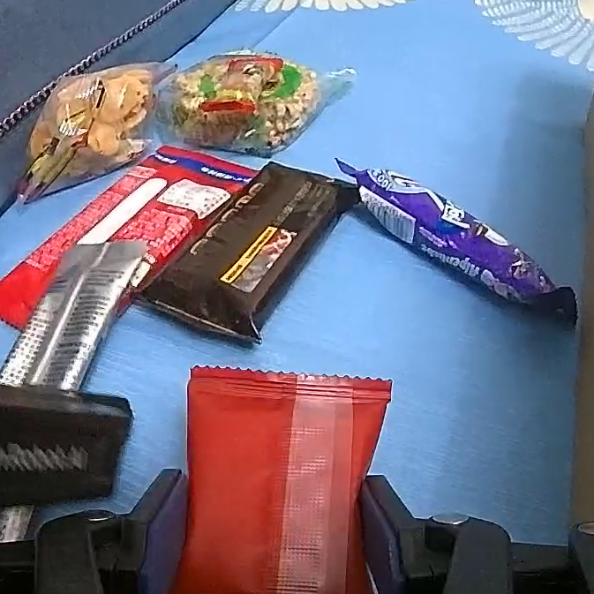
> Any idea how wide the purple candy wrapper is, in inches? Just the number.
0.9
> What's the depth to the red sachet located at (x=273, y=575), in inches? Just the number.
5.2
> Checking: how far is the purple candy wrapper from my camera right now, in inches? Just the number.
10.7
